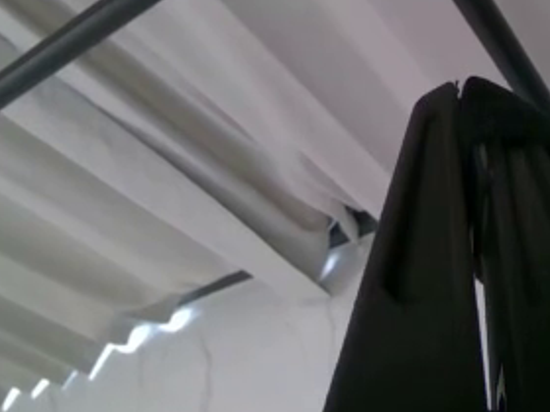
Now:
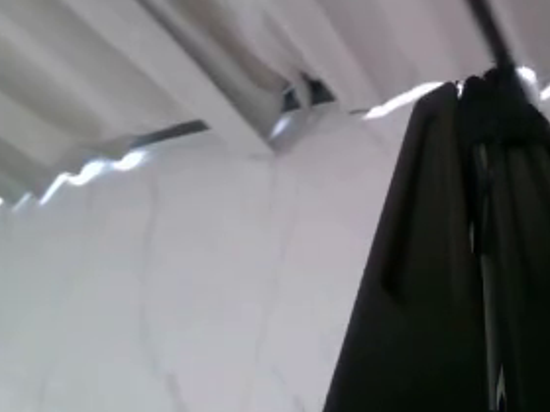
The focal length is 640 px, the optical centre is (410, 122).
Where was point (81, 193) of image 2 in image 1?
[131, 361]
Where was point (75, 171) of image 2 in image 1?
[122, 340]
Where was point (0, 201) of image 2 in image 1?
[47, 382]
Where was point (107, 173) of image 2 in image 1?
[155, 337]
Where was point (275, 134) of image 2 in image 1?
[326, 273]
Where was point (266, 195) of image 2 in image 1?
[325, 344]
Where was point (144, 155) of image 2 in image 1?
[191, 313]
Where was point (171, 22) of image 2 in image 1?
[205, 178]
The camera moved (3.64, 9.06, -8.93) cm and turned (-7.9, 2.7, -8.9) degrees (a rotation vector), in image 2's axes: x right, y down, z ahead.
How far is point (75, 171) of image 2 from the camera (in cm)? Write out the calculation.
Same point in image 1: (122, 340)
Lens distortion: small
With the camera's turn undone = (122, 340) rotated by (7.9, -2.7, 8.9) degrees = (71, 201)
Shift in y = 201 - 171 = 30 px
Pixels from centre = 201 - 122 = 79 px
Depth = (focal length × move down - pixels from centre × move ahead) / shift = (640 × 9.06 - 79 × (-8.93)) / 30 = (5798.4 - (-705.47)) / 30 = 6503.87 / 30 = 216.8 cm
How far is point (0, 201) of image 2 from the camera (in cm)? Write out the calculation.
Same point in image 1: (47, 382)
Lens distortion: too large to triangulate
Depth ≈ 224.3 cm
